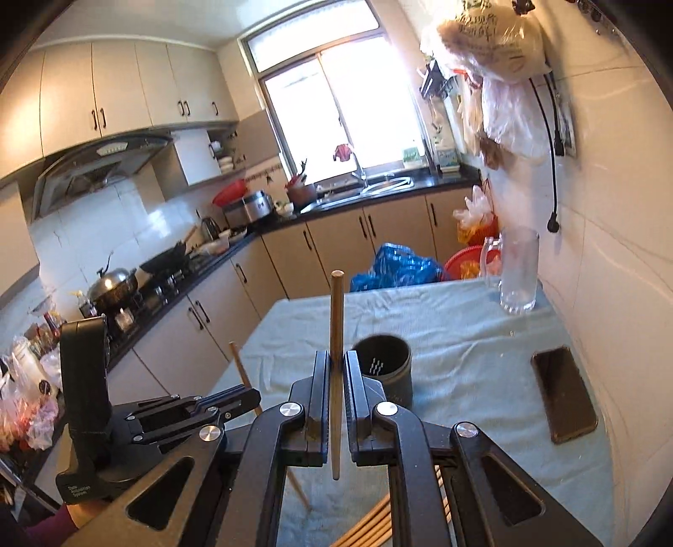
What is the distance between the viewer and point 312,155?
1915mm

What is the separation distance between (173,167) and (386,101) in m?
1.591

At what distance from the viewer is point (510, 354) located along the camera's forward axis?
0.339 meters

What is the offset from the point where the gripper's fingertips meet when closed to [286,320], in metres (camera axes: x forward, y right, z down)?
(0.521, -0.117, 0.042)

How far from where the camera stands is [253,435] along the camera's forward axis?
64 millimetres

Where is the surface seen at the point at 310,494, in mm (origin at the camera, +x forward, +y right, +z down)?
(255, -27, 263)

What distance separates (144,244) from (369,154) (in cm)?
174.3

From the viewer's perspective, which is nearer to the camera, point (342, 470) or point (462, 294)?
point (342, 470)

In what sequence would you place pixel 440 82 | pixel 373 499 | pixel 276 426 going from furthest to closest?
pixel 440 82 > pixel 373 499 > pixel 276 426

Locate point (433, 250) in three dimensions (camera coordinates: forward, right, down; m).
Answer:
(1.423, 0.600, -0.232)

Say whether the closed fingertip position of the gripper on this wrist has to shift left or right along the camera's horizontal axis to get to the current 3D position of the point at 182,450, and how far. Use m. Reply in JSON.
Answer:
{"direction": "left", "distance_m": 0.044}

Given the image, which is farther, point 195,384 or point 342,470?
point 195,384

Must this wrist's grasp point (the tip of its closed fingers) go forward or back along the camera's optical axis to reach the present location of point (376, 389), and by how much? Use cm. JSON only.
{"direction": "back", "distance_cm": 3.7}

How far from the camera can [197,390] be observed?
1039 millimetres

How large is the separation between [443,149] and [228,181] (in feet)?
5.889

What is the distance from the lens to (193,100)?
1.257 meters

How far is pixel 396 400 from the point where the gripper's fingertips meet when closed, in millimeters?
231

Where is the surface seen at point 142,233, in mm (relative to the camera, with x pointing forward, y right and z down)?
(1312, -1219, -361)

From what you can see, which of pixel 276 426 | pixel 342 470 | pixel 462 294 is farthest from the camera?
pixel 462 294

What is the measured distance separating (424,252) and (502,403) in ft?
4.168

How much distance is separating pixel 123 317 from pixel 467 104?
5.322 feet

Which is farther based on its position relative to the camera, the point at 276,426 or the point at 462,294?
the point at 462,294

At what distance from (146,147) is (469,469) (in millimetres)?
1534

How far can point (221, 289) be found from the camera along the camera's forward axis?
130.1 centimetres

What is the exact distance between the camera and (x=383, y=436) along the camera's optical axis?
0.069m

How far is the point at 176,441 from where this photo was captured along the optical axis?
0.118 metres

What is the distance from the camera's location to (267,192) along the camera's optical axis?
2.046 m
